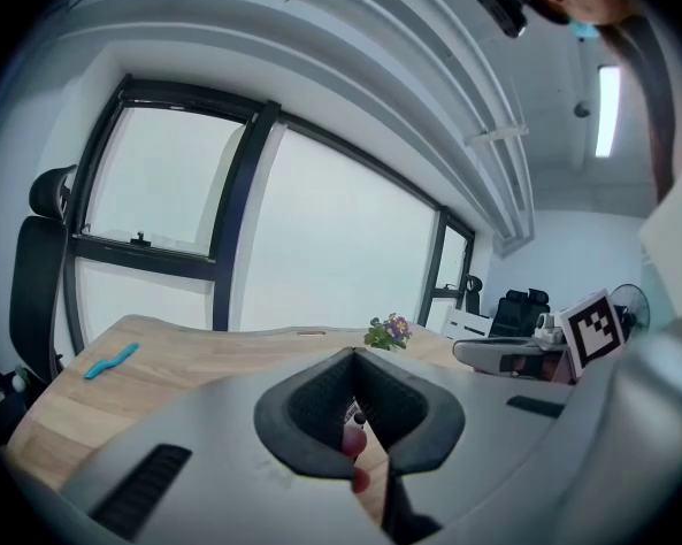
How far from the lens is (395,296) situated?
1.442 meters

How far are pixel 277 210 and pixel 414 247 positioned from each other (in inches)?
46.14

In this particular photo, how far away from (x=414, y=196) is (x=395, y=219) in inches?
12.33

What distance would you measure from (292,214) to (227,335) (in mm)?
681

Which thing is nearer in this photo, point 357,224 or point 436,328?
point 357,224

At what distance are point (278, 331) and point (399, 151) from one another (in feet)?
3.817

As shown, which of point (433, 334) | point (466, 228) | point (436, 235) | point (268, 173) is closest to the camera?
point (268, 173)

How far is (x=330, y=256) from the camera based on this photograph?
3.531 ft

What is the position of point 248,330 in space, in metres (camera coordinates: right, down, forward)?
(-0.522, 0.331, 0.903)

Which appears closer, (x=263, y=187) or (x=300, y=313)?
(x=263, y=187)

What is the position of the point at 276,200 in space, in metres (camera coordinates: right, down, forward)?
(-0.348, -0.383, 0.859)

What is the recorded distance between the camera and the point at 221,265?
69.6 centimetres

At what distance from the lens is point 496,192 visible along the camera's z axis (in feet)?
4.053

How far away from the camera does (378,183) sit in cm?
116.1

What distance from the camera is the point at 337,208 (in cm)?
104.0

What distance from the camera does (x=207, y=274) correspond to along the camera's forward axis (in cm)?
68.8

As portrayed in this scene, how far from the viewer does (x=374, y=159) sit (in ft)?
3.386

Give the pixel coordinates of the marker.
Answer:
[352,439]
